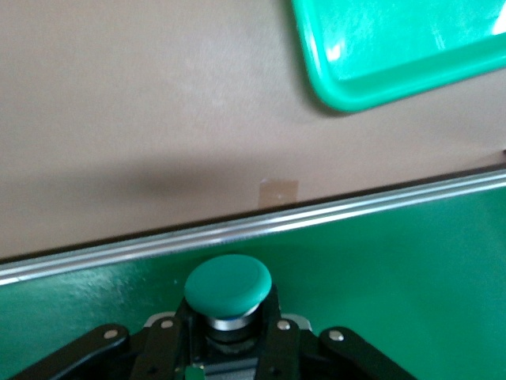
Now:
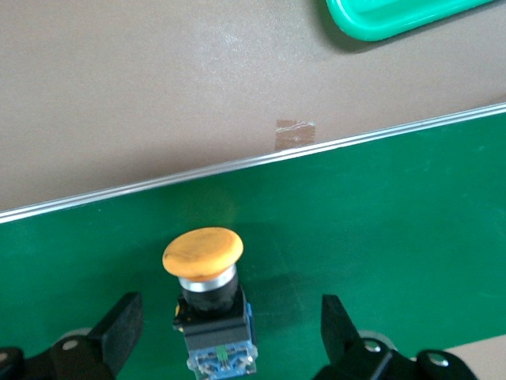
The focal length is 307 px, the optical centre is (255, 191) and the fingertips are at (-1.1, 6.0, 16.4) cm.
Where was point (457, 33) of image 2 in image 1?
[434, 102]
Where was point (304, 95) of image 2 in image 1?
[288, 155]
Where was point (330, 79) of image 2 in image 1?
[312, 141]
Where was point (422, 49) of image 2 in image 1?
[401, 115]
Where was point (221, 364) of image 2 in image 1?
out of view
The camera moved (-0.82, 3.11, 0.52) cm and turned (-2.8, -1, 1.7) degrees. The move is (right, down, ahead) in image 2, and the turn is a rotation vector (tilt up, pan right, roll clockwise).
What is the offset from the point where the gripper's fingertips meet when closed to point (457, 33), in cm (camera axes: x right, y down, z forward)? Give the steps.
Same point in image 1: (434, 102)
Lens distortion: small
Without the rotation = (434, 102) rotated by (2.8, 1, -1.7) degrees = (441, 79)
Disparity in y = 79 - 33 = 46 px
Pixels from centre = 79 - 191 = -112 px
Depth = (focal length * move down - pixels from centre * move ahead) / disparity = (307 * 3.11 - (-112) * 0.52) / 46 = (954.77 - (-58.24)) / 46 = 1013.01 / 46 = 22.0 cm
Right of the camera ~ 14.7 cm
Down from the camera ~ -11.4 cm
Offset = (right, down, depth) - fingertips = (14.7, -11.4, 22.0) - (-1.1, 6.0, 16.4) = (15.8, -17.4, 5.6) cm
Would closing now pinch that exact spot? no
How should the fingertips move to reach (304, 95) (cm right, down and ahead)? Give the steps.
Same point in image 1: (288, 155)
Lens distortion: small
Without the rotation = (288, 155) rotated by (2.8, 1, -1.7) degrees = (292, 139)
Disparity in y = 139 - 95 = 44 px
Pixels from centre = 139 - 191 = -52 px
Depth = (focal length * move down - pixels from centre * move ahead) / disparity = (307 * 3.11 - (-52) * 0.52) / 44 = (954.77 - (-27.04)) / 44 = 981.81 / 44 = 22.3 cm
Right of the camera = (x - centre x) * depth / focal length = (304 - 255) * 22.3 / 307 = 3.6 cm
Down from the camera = (y - centre y) * depth / focal length = (95 - 191) * 22.3 / 307 = -7.0 cm
Offset = (right, down, depth) - fingertips = (3.6, -7.0, 22.3) - (-1.1, 6.0, 16.4) = (4.7, -13.0, 5.9) cm
Would closing now pinch that exact spot? no
